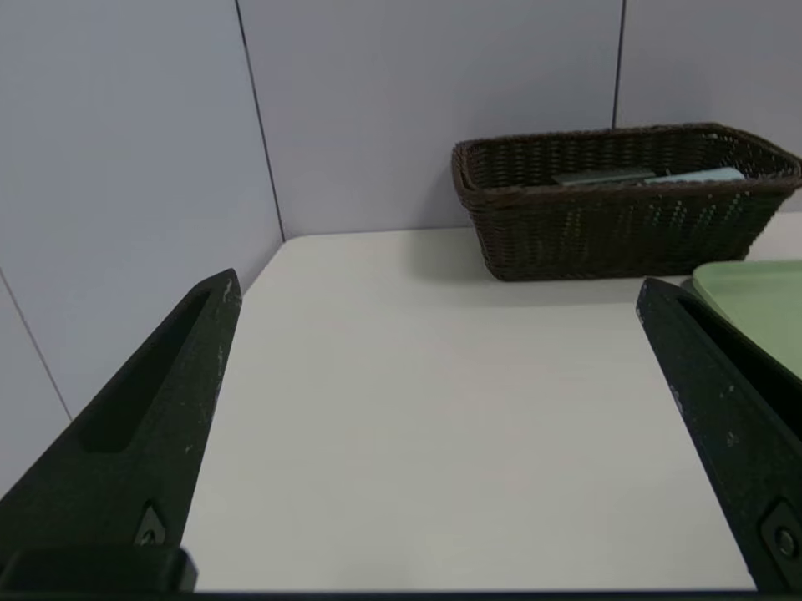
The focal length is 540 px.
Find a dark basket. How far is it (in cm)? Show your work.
Pixel: (616, 225)
Opposite edges: (468, 212), (793, 193)
Apparent size = sqrt((793 - 468)^2 + (212 - 193)^2) = 326 px
Actual size ≈ 25.9 cm
Depth = focal length * actual size / apparent size = 540 * 25.9 / 326 = 42.9 cm
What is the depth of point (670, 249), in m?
0.480
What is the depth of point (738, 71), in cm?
55.9
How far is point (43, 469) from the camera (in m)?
0.070
